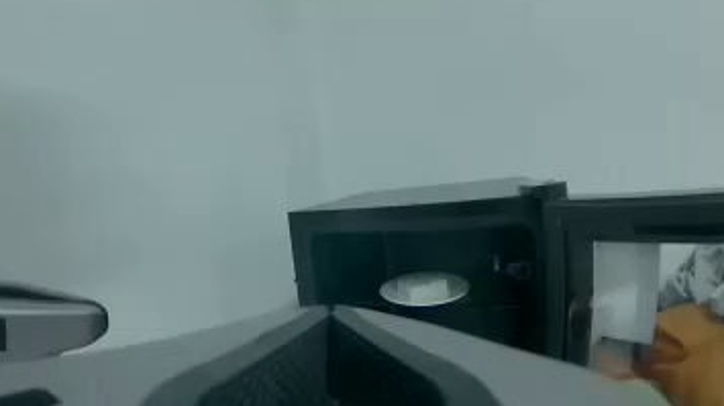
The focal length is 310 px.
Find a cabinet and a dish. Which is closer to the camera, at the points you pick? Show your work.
Cabinet: pixel (392, 225), depth: about 41.2 cm
Dish: pixel (425, 292), depth: about 48.1 cm
Compare the depths: 41.2 < 48.1
Closer to the camera: cabinet
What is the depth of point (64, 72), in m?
0.484
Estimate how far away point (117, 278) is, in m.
0.531
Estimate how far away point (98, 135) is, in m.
0.542
